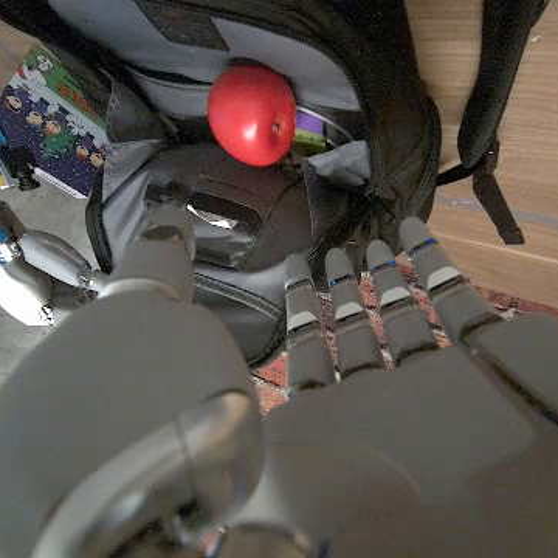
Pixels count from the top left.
3D dist the red ball located at (250, 103) to the backpack located at (151, 48): 117mm.
the red ball depth estimate: 288mm.
the red ball physical width: 76mm.
the backpack depth value: 316mm.
